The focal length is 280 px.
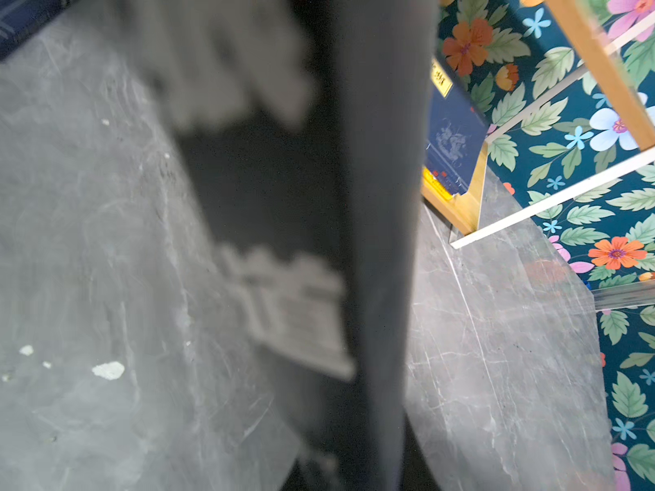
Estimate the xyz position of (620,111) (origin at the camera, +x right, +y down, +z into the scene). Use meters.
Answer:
(0.217, -0.094, 0.180)

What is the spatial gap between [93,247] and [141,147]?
2.91 inches

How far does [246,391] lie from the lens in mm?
196

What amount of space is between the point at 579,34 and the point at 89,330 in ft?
1.140

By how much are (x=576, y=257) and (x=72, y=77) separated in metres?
0.814

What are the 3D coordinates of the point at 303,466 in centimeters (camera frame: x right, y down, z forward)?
(-0.5, 4.5, 6.3)

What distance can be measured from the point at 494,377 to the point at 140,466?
342 millimetres

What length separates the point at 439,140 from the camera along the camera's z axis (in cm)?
28.8

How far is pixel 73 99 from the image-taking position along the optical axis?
0.202m

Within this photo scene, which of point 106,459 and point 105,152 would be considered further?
point 105,152

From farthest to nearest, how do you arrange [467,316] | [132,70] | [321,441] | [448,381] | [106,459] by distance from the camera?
1. [467,316]
2. [448,381]
3. [132,70]
4. [106,459]
5. [321,441]

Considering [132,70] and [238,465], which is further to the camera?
[132,70]

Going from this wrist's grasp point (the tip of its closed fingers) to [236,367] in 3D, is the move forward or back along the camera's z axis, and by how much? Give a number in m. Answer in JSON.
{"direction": "forward", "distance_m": 0.103}

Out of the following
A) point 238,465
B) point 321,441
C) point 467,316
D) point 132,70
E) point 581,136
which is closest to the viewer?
point 321,441

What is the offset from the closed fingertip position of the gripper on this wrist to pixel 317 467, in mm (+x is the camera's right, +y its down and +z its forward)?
(-11, -3, -34)

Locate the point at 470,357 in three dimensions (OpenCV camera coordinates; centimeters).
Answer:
(16.9, 12.2, 31.1)

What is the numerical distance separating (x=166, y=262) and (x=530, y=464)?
16.74 inches

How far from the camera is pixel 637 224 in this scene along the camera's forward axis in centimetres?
45.7

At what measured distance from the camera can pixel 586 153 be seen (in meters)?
0.430

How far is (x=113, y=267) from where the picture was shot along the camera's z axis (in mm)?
185

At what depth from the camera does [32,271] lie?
6.63 inches

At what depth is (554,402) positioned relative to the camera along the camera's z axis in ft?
1.197

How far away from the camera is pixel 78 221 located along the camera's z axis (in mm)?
184

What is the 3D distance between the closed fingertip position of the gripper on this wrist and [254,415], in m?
0.129

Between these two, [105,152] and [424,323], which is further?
[424,323]

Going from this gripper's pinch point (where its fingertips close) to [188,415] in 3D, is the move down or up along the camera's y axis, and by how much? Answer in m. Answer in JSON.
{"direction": "down", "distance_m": 0.048}

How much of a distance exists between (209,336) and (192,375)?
0.023m
